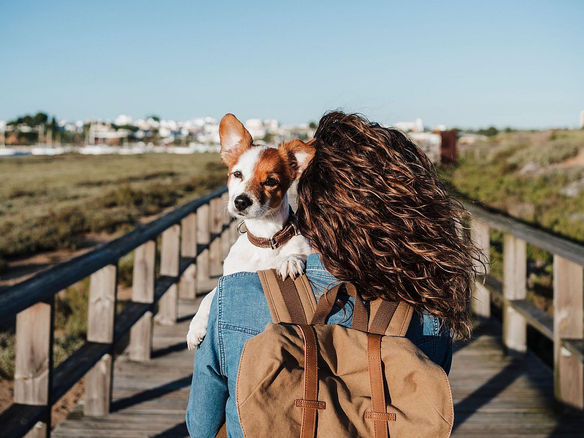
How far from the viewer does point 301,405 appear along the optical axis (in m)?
1.09

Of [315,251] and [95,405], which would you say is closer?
[315,251]

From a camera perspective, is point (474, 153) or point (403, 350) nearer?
point (403, 350)

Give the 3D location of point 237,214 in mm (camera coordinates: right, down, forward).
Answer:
(-235, -18, 2276)

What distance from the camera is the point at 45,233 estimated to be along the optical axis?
13396mm

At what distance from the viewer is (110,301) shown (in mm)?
3150

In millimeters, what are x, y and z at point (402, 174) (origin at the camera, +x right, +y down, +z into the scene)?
(273, -111, 1311)

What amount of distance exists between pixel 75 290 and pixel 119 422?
4624mm

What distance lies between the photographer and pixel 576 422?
10.6ft

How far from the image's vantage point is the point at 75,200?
76.3 feet

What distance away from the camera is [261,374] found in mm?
1072

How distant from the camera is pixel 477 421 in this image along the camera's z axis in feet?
10.7

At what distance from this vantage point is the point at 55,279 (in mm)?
2317

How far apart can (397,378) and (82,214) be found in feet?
57.9

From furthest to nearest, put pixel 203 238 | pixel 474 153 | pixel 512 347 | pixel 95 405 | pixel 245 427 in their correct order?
pixel 474 153
pixel 203 238
pixel 512 347
pixel 95 405
pixel 245 427

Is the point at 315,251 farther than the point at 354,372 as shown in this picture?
Yes

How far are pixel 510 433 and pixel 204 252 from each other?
4.34m

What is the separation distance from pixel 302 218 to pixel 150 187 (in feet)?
87.2

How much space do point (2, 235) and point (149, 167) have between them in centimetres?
3763

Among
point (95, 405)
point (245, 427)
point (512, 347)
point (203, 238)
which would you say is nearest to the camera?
point (245, 427)

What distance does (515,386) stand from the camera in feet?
12.4

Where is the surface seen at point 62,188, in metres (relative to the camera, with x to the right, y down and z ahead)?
(-12.81, -1.69, 29.09)

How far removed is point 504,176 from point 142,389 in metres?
21.0
